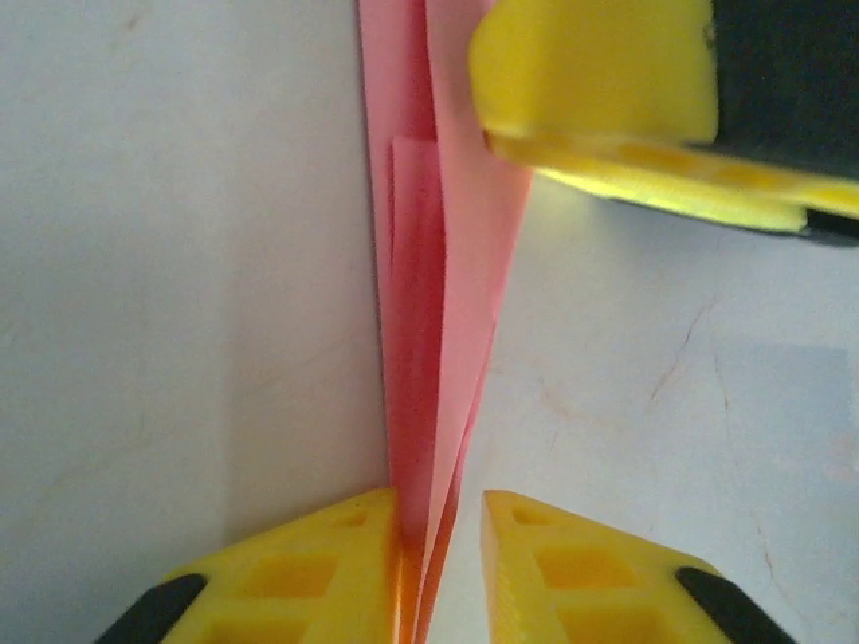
the folded salmon-pink paper sheet near 443,269 less than 7 centimetres from the end effector fingertips Yes.
